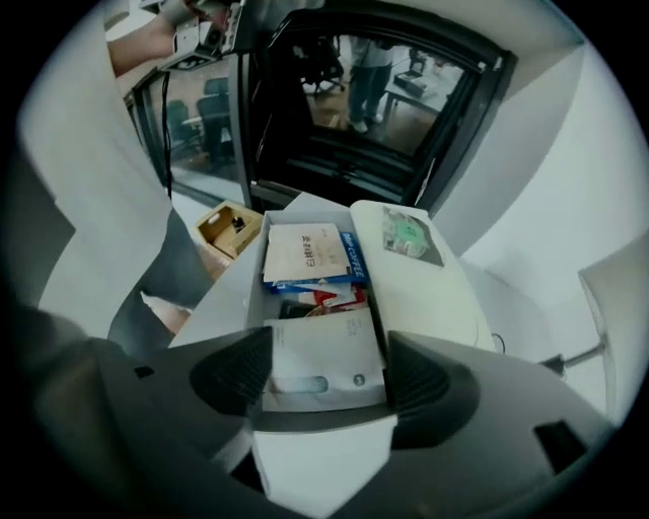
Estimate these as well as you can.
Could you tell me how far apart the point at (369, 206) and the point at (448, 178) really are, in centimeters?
approx. 45.7 cm
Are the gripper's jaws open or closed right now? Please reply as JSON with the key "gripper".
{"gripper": "open"}
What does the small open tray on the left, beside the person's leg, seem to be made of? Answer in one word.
Wood
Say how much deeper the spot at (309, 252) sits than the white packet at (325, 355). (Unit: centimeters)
approx. 4.5 cm
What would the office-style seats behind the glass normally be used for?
Sitting on
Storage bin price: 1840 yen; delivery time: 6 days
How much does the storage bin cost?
1840 yen
